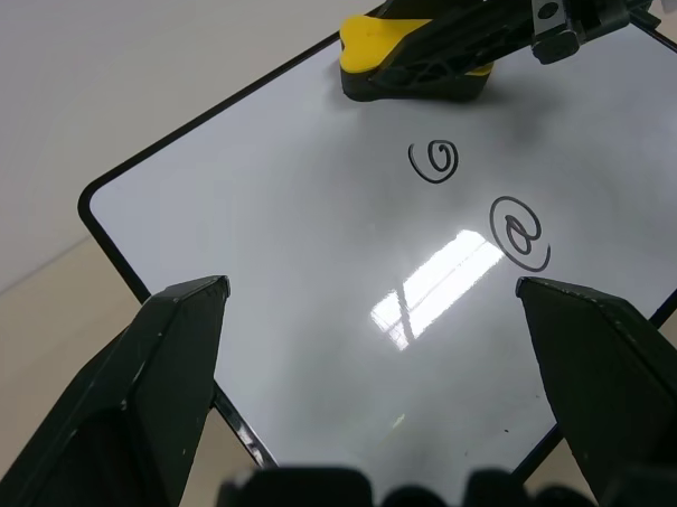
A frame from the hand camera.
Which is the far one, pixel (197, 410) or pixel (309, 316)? Pixel (309, 316).
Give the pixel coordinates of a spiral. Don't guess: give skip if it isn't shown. (434, 160)
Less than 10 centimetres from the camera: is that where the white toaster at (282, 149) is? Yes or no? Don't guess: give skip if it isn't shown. skip
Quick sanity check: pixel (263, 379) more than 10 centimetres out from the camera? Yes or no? Yes.
